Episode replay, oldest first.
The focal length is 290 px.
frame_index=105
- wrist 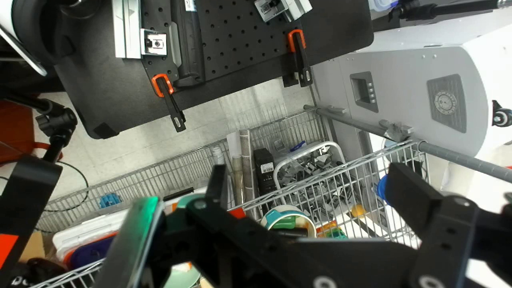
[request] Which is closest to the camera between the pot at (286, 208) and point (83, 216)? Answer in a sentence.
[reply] The pot at (286, 208) is closer.
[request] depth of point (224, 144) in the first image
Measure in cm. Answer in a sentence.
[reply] Its depth is about 124.4 centimeters.
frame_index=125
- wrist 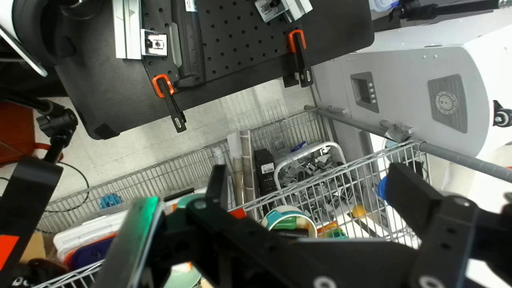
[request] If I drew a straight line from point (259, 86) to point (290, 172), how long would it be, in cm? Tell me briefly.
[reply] About 41.8 centimeters apart.
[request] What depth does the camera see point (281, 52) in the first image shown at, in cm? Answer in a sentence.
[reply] Its depth is about 57.3 centimeters.
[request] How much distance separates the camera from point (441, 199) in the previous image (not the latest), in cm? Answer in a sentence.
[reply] It's roughly 12.2 centimeters from the lens.
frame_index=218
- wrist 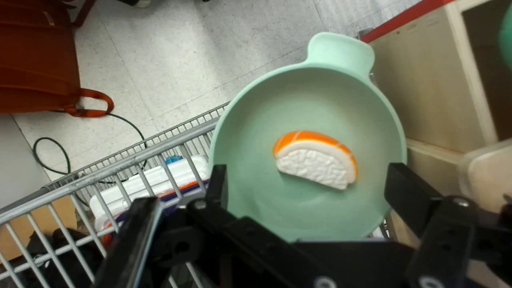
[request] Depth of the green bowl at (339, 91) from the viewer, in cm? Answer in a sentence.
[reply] It's 18.0 centimeters away.
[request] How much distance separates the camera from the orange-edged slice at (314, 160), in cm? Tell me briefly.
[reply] Estimated at 19.8 centimeters.
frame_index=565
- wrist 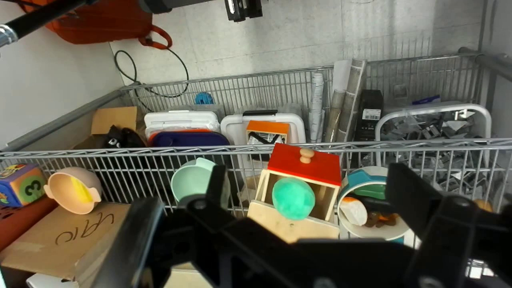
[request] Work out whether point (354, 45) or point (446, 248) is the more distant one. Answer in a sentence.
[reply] My answer is point (354, 45).
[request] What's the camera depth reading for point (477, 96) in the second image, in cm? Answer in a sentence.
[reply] I'd estimate 56.4 centimeters.
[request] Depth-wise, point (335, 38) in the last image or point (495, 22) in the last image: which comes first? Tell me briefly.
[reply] Going with point (495, 22) in the last image.
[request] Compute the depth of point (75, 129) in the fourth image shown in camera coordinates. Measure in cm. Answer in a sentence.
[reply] I'd estimate 106.3 centimeters.
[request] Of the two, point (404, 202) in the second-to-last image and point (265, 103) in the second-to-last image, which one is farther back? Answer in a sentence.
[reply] Point (265, 103) in the second-to-last image is further away.
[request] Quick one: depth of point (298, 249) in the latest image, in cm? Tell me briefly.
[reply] Maybe 8.7 centimeters.
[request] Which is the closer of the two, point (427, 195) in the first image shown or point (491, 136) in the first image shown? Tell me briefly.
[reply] Looks like point (427, 195) in the first image shown.
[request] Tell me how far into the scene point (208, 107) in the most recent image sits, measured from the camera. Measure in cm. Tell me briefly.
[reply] Roughly 122.9 centimeters from the viewpoint.
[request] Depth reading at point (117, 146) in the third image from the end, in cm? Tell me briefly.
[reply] Maybe 125.7 centimeters.
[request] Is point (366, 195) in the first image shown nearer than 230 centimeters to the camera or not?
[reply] Yep
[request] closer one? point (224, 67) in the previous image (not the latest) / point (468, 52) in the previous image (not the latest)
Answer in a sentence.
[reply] That would be point (468, 52) in the previous image (not the latest).
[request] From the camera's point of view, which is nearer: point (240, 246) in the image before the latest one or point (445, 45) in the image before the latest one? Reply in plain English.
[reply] Point (240, 246) in the image before the latest one, by the look of it.
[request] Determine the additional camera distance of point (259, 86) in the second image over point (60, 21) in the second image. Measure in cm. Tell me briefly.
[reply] By about 86.5 centimeters.
